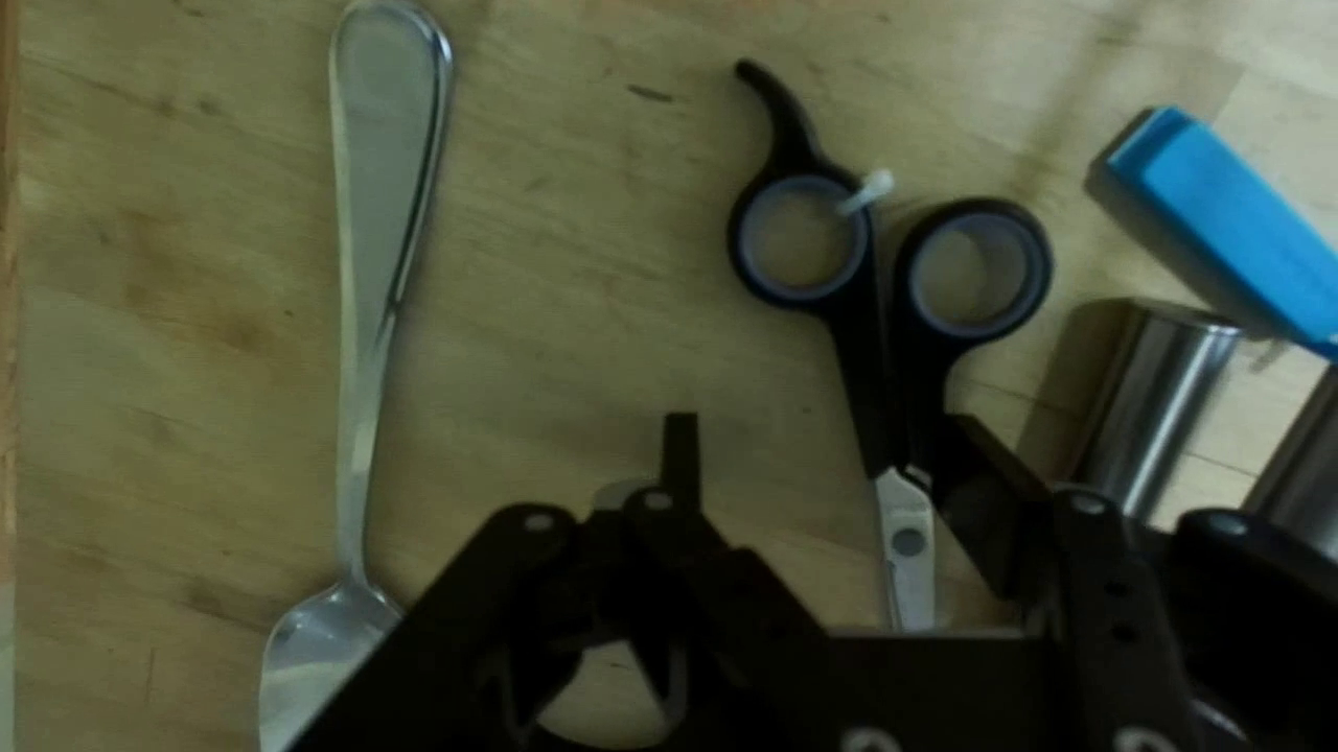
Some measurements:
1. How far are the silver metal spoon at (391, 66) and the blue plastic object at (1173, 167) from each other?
about 5.7 inches
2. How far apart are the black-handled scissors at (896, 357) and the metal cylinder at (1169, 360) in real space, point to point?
about 1.9 inches
